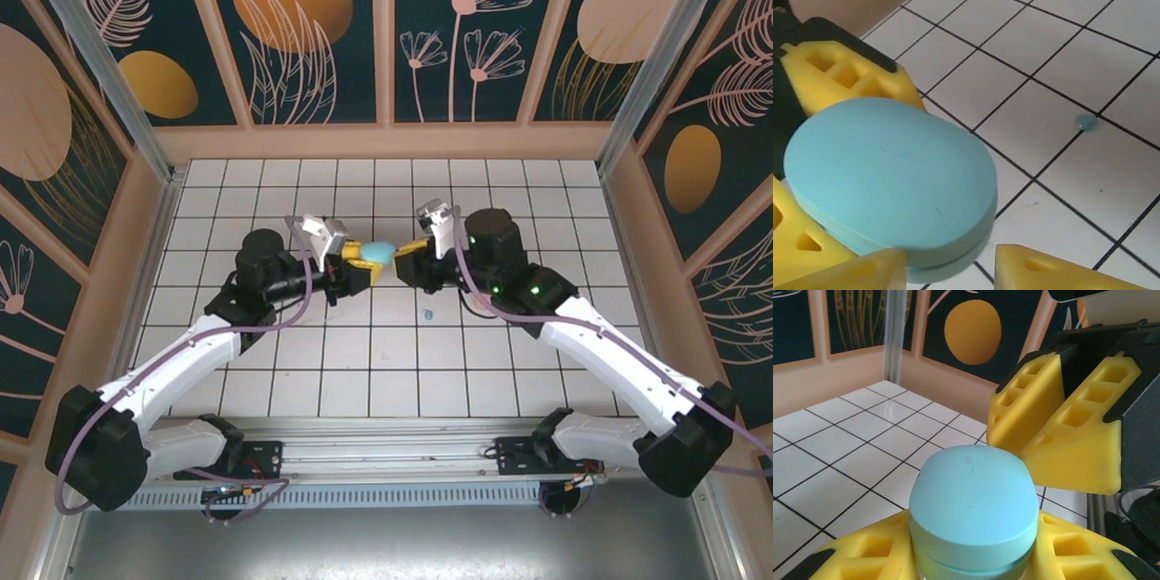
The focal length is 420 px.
The along-axis distance from the fingertips to the earbud located at 1087,122 works out to 32.2 cm.
